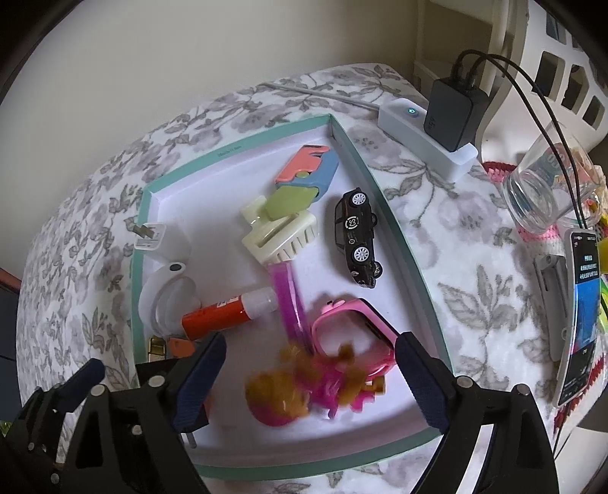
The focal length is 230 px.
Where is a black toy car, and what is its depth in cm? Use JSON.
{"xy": [357, 239], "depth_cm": 15.2}
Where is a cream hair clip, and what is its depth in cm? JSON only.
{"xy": [279, 236], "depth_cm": 16.1}
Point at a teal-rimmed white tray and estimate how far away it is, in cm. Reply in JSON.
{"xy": [236, 147], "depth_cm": 22.1}
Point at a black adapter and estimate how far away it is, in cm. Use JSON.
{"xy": [454, 113], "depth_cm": 13.7}
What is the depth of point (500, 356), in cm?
13.4
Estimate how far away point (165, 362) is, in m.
0.120
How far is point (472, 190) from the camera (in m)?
0.188
